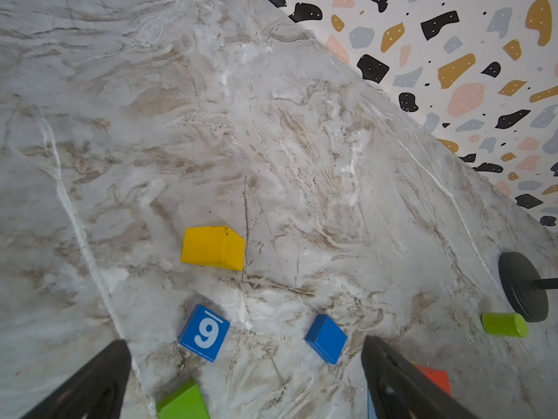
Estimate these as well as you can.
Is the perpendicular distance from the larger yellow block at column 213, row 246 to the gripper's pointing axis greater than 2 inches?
no
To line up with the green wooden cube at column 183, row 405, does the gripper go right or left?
left
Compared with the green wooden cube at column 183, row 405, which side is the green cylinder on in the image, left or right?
right
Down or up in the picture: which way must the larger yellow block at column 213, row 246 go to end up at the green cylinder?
down
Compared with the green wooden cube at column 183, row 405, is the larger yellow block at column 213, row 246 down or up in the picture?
up
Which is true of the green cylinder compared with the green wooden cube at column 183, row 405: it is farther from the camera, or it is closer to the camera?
farther
